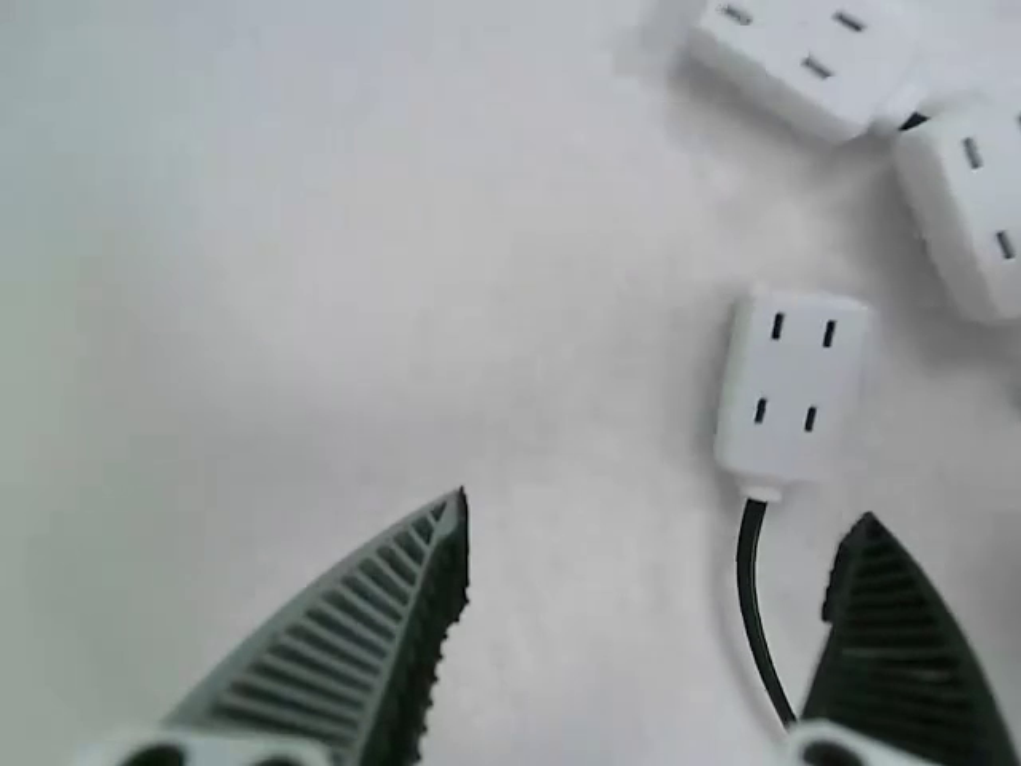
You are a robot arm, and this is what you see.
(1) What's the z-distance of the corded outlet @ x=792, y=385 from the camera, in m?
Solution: approximately 0.175 meters
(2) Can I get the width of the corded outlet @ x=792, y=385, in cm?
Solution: approximately 3.1 centimeters
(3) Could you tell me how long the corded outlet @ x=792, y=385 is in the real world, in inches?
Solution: approximately 1.9 inches
